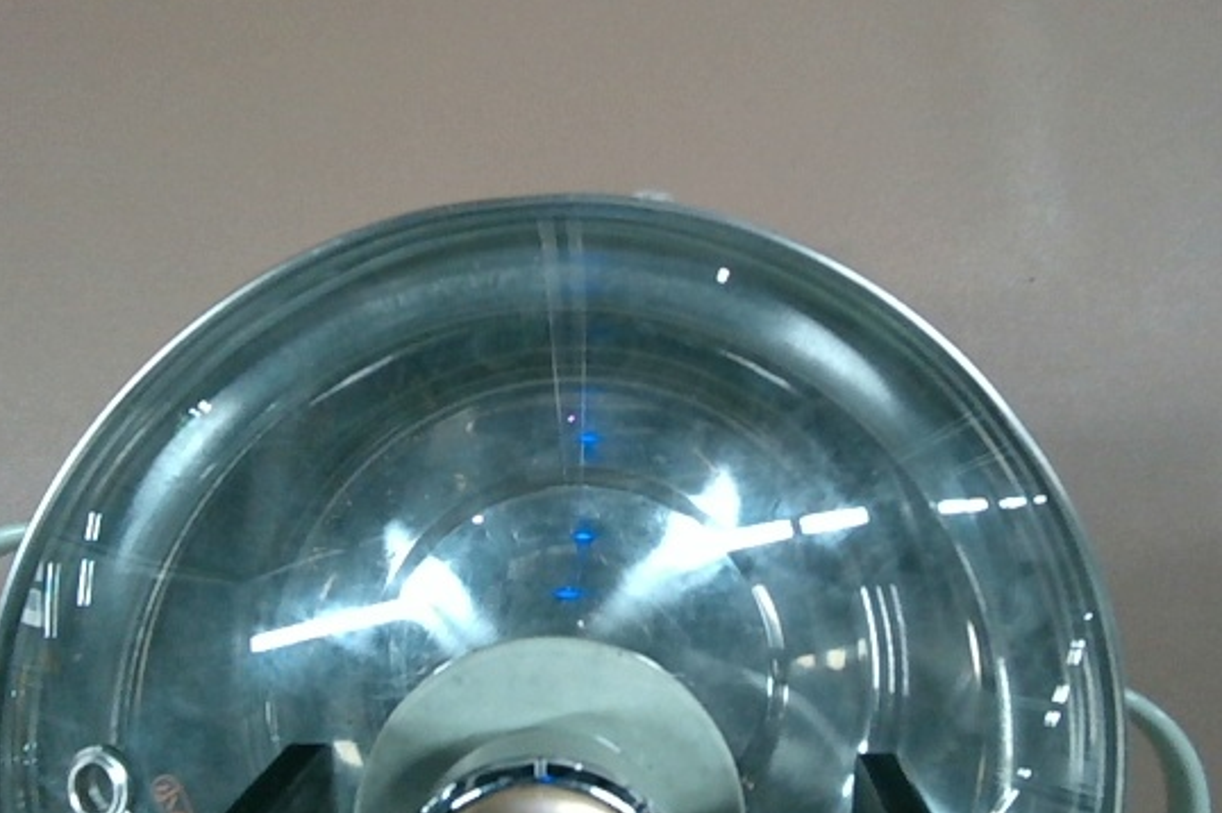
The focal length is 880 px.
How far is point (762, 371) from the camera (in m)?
0.19
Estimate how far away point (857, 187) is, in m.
0.33
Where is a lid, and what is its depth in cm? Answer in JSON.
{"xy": [630, 423], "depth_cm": 20.2}
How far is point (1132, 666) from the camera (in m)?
0.33
